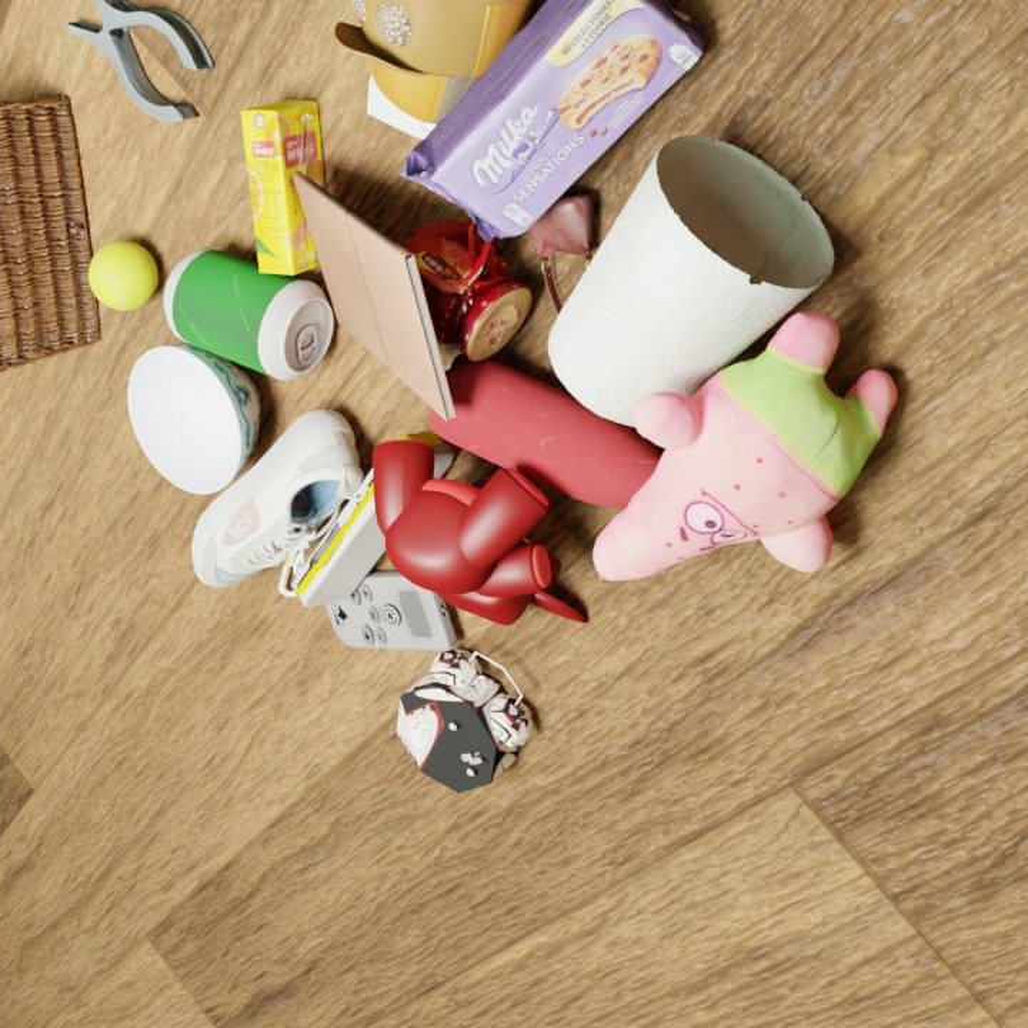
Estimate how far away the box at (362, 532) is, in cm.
116.3
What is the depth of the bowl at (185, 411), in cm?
124.2
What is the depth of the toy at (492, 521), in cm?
106.7
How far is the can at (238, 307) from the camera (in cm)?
115.5
